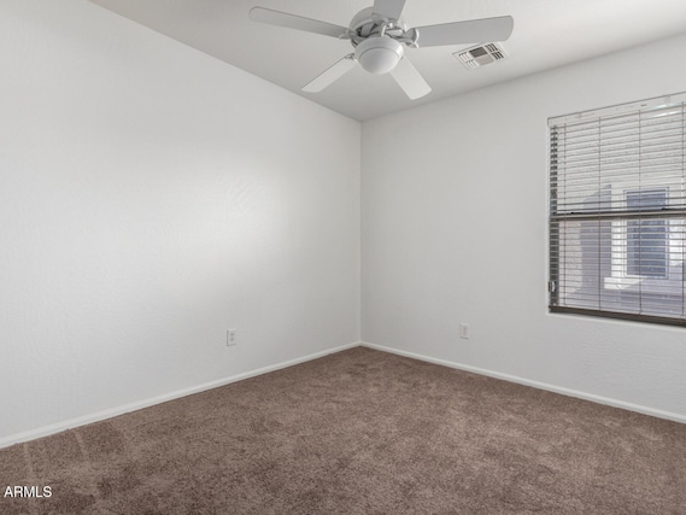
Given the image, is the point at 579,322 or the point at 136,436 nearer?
the point at 136,436

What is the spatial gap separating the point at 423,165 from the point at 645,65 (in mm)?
1719

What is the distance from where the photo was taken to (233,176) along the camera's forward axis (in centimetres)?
298

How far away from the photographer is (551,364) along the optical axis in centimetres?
284

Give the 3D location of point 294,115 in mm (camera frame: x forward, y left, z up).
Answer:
(3447, 437, 1293)

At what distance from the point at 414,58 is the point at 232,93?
4.59ft

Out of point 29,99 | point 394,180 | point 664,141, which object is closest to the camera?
point 29,99

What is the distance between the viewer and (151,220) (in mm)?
2526

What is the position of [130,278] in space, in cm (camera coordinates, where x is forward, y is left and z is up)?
(243, 135, -13)

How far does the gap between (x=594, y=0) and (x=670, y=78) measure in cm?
83

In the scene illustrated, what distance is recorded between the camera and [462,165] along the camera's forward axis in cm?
331

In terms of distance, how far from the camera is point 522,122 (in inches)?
117

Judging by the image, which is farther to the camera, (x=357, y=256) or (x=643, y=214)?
(x=357, y=256)

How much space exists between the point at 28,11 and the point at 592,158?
3596 millimetres

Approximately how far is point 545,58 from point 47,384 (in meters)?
3.76

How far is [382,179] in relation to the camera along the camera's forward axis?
393 cm

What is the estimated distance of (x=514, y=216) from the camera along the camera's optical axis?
3.03 metres

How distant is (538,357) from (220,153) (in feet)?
9.55

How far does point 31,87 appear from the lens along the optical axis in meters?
2.06

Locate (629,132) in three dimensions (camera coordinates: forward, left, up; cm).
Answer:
(254, -196, 86)

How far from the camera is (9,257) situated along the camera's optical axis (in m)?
2.00

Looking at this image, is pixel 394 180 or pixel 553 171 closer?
pixel 553 171

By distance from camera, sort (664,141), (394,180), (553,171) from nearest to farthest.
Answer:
(664,141) → (553,171) → (394,180)
